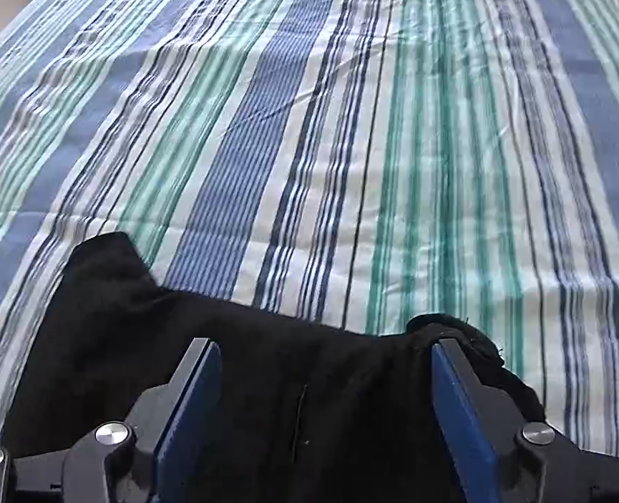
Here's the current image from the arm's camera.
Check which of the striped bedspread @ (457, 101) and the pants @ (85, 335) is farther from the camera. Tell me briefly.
Farther: the striped bedspread
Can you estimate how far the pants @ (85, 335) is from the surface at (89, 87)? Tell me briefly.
Approximately 14 inches.
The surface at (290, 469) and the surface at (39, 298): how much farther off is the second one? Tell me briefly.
About 4 inches further away.
